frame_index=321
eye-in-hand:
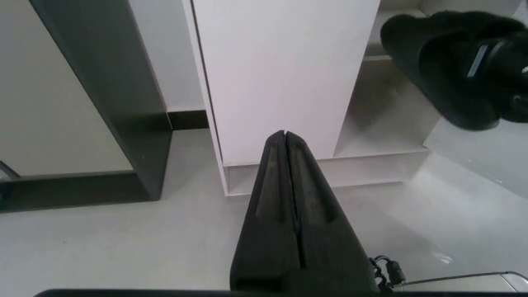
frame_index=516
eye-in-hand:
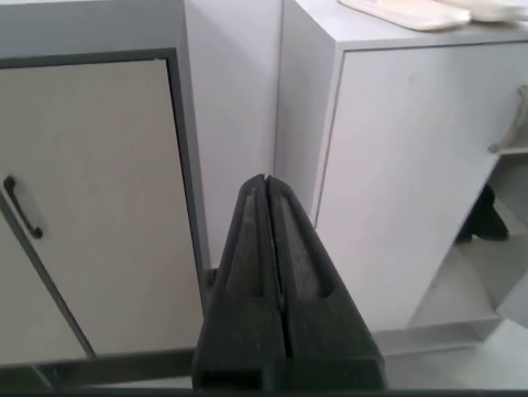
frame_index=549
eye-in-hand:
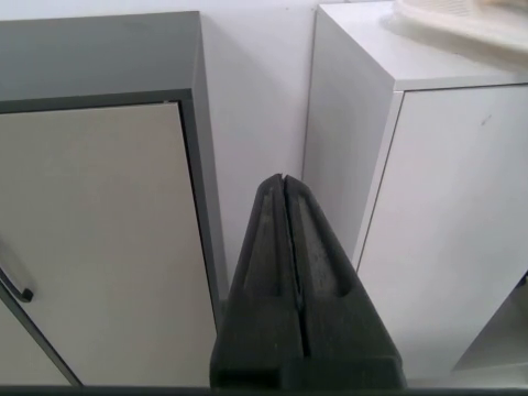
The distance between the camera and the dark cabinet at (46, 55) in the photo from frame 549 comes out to 34.5 cm.
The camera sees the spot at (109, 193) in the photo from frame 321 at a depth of 64.4 cm.
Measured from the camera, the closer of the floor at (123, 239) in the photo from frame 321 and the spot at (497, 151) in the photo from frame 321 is the spot at (497, 151) in the photo from frame 321.
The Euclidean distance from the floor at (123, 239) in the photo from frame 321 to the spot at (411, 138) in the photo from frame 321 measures 69.1 cm.
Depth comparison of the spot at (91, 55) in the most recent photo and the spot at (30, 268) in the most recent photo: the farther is the spot at (30, 268) in the most recent photo.
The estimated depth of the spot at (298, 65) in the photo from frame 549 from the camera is 51.1 cm.
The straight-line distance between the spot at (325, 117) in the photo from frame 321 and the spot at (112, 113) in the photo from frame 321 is 37.5 cm.
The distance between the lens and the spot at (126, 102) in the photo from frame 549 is 28.3 cm.
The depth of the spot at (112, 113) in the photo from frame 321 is 46.8 cm.
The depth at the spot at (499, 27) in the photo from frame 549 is 32.4 cm.
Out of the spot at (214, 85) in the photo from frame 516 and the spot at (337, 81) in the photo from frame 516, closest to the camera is the spot at (337, 81) in the photo from frame 516.
